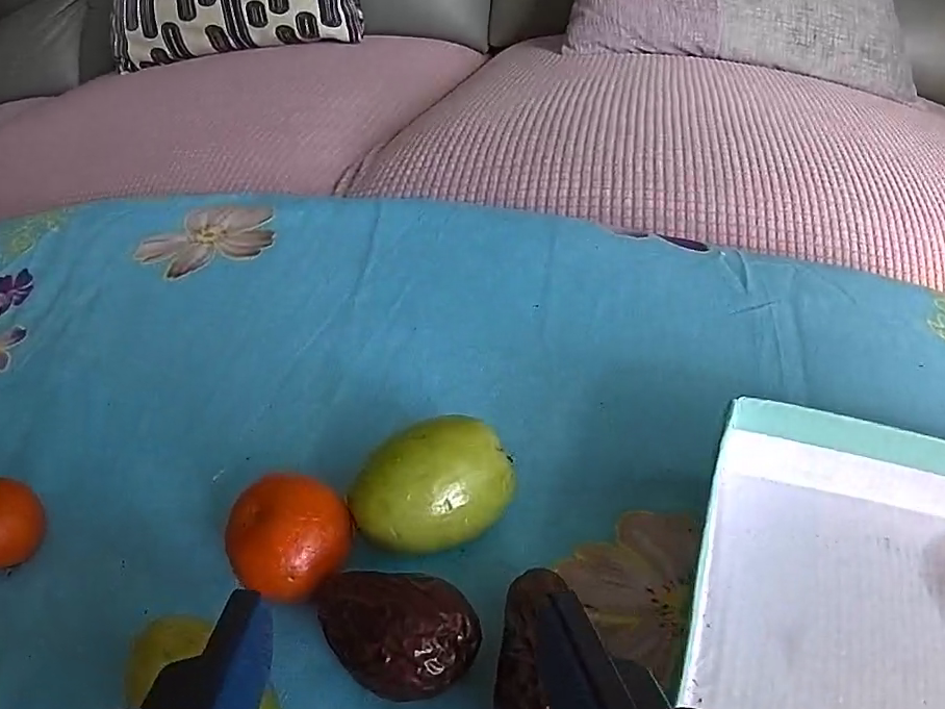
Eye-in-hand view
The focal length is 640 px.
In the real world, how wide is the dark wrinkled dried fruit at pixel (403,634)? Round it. ~4 cm
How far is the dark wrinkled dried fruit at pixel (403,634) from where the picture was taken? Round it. ~15 cm
